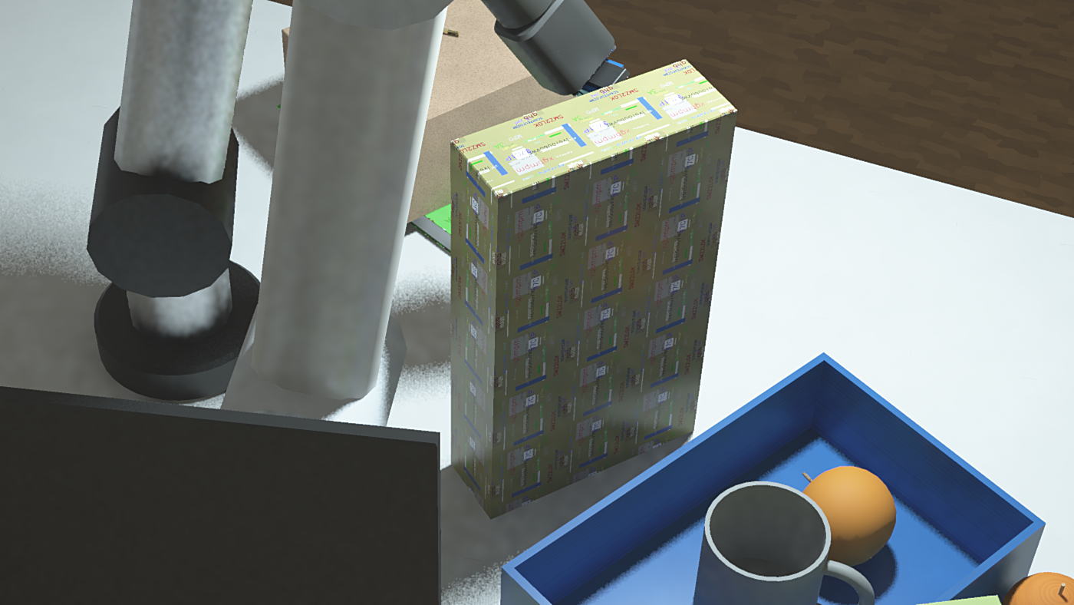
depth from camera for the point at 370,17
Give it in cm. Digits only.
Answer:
90
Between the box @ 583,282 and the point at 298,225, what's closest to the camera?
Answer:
point at 298,225
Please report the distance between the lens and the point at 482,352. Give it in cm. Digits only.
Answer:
123
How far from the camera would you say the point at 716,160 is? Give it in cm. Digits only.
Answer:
121
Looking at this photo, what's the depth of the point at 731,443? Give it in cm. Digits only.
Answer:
133
